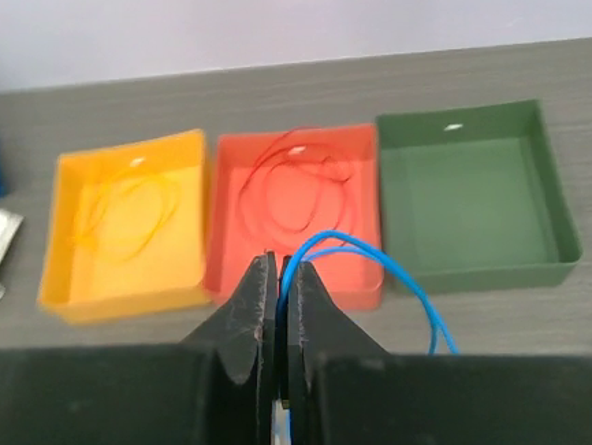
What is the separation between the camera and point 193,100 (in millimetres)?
751

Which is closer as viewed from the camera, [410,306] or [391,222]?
[410,306]

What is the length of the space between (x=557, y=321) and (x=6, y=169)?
0.720 metres

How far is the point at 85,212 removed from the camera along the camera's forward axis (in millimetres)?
677

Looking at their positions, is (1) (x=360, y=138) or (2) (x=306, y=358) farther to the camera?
(1) (x=360, y=138)

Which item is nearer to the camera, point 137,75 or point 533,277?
point 533,277

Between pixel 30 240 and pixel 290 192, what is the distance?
337 millimetres

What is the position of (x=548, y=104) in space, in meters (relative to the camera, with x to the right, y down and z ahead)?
(0.314, -0.146, 0.657)

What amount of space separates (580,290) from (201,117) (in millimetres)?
508

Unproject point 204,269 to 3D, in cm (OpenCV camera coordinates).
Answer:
(-9.5, 4.8, 55.6)

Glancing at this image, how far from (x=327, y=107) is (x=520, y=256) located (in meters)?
0.307

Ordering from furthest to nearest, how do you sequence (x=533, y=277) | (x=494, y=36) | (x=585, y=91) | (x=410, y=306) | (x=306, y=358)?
(x=494, y=36), (x=585, y=91), (x=410, y=306), (x=533, y=277), (x=306, y=358)

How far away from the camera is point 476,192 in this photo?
61.2 centimetres

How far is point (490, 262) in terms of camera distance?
0.569 m

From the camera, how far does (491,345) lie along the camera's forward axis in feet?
1.739

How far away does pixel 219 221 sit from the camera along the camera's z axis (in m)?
0.612

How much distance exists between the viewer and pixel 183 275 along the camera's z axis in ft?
2.029

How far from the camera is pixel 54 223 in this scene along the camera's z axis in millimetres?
616

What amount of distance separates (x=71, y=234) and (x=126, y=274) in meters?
0.089

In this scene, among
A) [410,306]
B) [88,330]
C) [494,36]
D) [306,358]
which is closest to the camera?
[306,358]

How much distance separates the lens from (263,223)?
0.635 metres

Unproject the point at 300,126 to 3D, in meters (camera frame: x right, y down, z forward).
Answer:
(0.005, -0.126, 0.700)

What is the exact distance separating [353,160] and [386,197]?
2.50 inches
